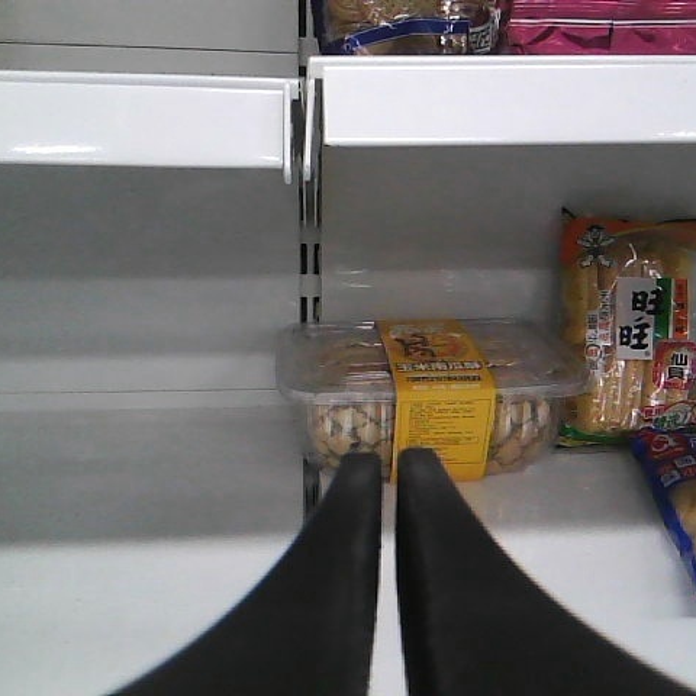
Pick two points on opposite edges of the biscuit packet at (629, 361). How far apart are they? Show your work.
Actual span: about 18.4 cm
Edges: (626, 438), (637, 222)
Apparent span = sqrt((637 - 626)^2 + (438 - 222)^2) = 216 px
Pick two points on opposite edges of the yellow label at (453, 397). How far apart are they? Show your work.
Actual span: about 7.1 cm
Edges: (396, 403), (494, 394)
Apparent span = sqrt((494 - 396)^2 + (403 - 394)^2) = 98 px
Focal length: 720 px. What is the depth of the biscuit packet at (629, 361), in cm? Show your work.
Distance from the camera = focal length * actual span / apparent span = 720 * 18.4 / 216 = 61.3 cm
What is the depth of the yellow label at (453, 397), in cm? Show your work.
Distance from the camera = focal length * actual span / apparent span = 720 * 7.1 / 98 = 52.2 cm
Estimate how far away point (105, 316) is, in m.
0.64
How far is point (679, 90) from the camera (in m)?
0.26
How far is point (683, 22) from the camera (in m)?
0.35
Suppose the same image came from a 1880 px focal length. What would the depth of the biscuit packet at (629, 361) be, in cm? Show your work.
Distance from the camera = focal length * actual span / apparent span = 1880 * 18.4 / 216 = 160.1 cm
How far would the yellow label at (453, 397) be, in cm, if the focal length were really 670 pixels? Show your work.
Distance from the camera = focal length * actual span / apparent span = 670 * 7.1 / 98 = 48.5 cm
